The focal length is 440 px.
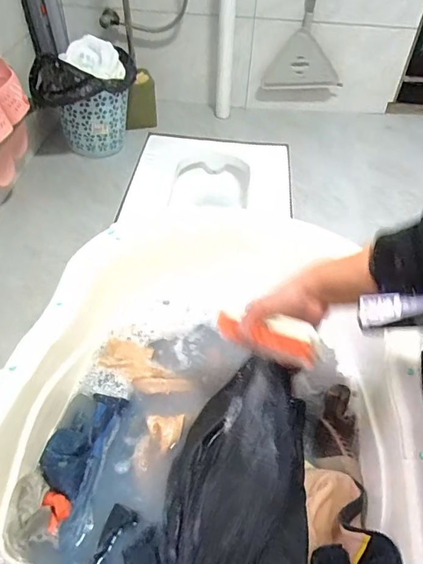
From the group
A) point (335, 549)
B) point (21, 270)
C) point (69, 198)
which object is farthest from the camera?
point (69, 198)

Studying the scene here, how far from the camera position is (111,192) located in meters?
1.148

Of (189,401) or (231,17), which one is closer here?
(189,401)

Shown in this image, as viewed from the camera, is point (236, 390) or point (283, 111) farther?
point (283, 111)

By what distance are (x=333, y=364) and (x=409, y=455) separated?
23.1 cm

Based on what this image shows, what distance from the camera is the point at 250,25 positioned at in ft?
4.353

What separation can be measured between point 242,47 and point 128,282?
1000 millimetres

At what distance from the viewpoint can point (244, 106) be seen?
153.3cm

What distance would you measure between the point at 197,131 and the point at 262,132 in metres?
0.206

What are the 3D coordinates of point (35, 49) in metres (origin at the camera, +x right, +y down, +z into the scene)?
(-0.453, -0.601, 1.142)

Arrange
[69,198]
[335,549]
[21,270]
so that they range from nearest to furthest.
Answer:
[335,549]
[21,270]
[69,198]

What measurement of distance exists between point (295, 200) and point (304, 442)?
72.3cm

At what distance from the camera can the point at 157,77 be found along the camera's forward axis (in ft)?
4.759

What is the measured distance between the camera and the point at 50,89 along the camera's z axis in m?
1.063

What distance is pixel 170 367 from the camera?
687 millimetres

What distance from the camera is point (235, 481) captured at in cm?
50.8

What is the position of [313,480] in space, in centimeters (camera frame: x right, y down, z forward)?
(12.7, 24.8, 55.2)

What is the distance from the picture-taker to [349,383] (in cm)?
67.7

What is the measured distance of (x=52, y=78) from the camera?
1.053 m

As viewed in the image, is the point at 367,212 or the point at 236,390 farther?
the point at 367,212

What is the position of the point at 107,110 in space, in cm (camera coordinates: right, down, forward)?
(-27.5, -45.4, 117.3)

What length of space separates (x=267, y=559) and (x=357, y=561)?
9.5 cm

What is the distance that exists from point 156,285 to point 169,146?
74.3cm
